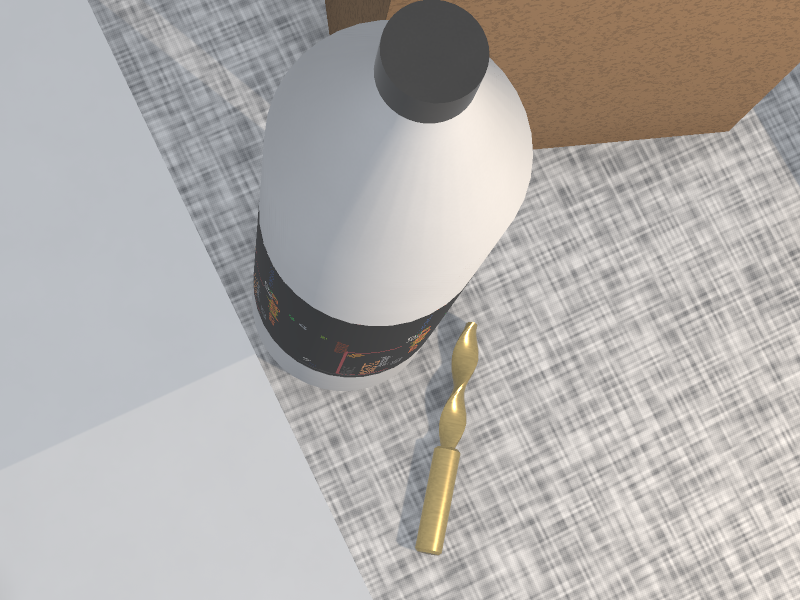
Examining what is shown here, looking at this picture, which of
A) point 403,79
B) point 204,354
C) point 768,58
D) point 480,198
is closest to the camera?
point 403,79

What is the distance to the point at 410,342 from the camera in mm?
573

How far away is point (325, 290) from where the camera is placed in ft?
1.588

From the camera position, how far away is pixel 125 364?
1.413m

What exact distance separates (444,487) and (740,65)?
23.5 centimetres

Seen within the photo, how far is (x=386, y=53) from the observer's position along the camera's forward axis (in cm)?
37.4

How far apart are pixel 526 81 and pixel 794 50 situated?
0.120 metres

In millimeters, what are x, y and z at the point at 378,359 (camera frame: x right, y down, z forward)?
(-9, 25, 590)

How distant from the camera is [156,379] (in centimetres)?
141.4

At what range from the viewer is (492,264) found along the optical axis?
0.691 meters

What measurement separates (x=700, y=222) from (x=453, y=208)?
31.6 centimetres

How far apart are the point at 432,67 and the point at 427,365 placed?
0.315 meters

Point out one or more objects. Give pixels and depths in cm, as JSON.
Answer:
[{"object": "bottle", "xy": [382, 191], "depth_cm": 41.5}]

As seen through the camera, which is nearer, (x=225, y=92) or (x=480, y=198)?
(x=480, y=198)

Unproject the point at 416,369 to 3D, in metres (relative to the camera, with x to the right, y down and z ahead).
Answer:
(0.008, 0.034, 0.674)

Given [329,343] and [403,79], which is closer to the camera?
[403,79]

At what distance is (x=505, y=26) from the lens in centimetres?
54.3

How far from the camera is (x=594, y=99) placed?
2.110ft
